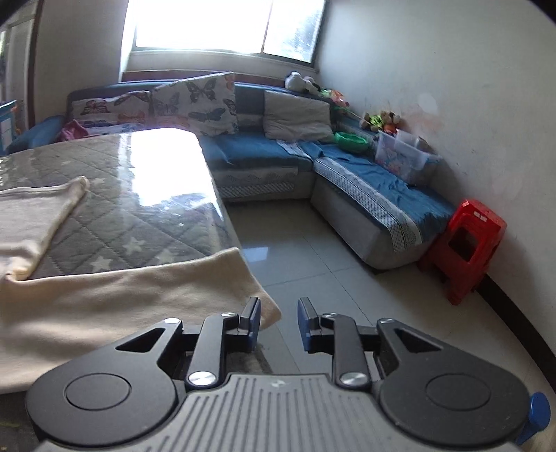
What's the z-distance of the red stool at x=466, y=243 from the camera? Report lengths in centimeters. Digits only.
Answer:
122
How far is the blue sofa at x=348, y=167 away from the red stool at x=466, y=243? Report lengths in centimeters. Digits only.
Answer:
86
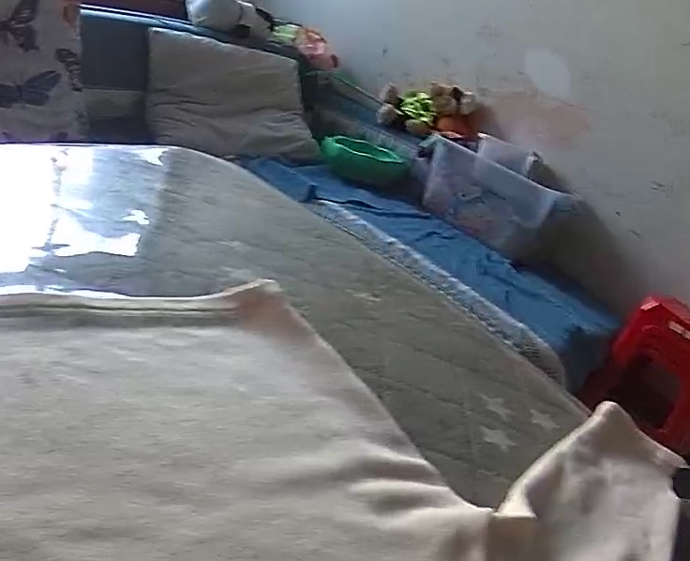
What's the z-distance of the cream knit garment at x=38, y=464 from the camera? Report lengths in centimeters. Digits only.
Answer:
22
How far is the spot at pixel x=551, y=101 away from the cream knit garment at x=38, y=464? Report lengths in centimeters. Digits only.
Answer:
217
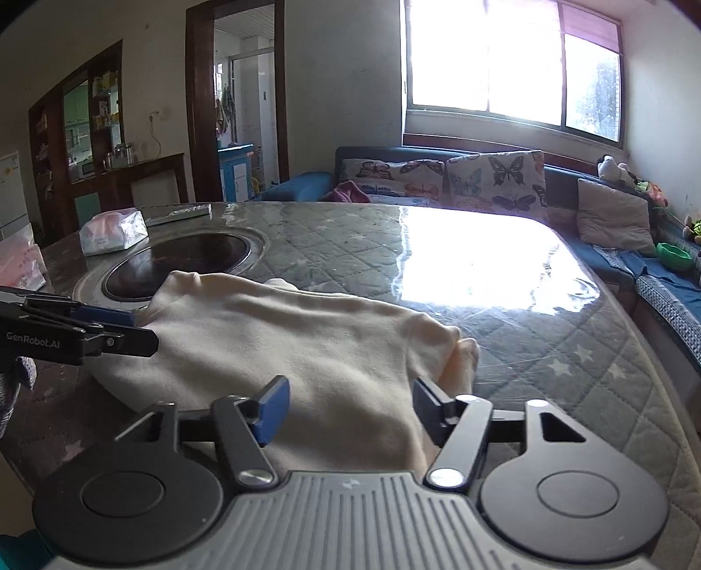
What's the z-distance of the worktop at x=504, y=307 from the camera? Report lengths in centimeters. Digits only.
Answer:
31
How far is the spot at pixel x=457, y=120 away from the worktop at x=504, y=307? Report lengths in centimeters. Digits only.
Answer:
242
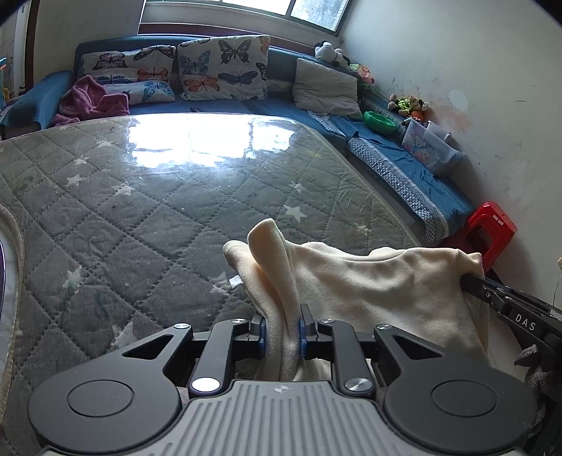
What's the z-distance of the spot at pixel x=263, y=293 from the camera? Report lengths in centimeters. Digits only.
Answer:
15
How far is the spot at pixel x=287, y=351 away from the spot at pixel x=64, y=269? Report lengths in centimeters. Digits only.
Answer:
19
